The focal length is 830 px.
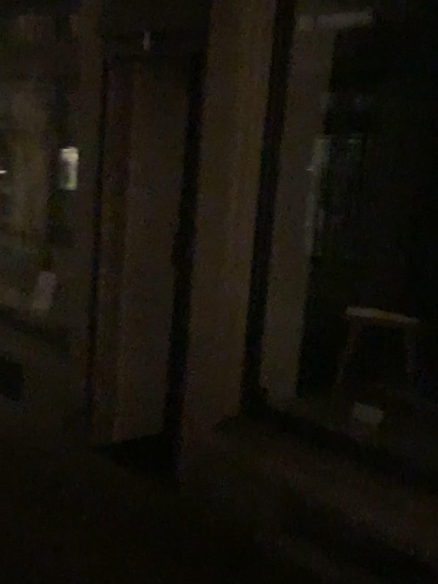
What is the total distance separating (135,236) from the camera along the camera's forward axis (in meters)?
4.59

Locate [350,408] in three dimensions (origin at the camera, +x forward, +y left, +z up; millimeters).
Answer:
(3964, -614, -544)

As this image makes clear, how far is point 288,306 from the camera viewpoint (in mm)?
3971

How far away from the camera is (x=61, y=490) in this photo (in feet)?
13.3

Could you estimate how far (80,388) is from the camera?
4.58m

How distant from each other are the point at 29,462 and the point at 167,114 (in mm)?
2025

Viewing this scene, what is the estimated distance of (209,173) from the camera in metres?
3.67

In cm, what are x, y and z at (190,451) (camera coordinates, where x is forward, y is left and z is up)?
(386, 13, -74)

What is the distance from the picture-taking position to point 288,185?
3.80 metres

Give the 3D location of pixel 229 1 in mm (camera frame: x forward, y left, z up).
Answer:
(3524, -44, 1229)

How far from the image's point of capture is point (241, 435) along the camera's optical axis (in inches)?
144

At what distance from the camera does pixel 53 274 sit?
4715 millimetres

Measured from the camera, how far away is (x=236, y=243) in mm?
3664
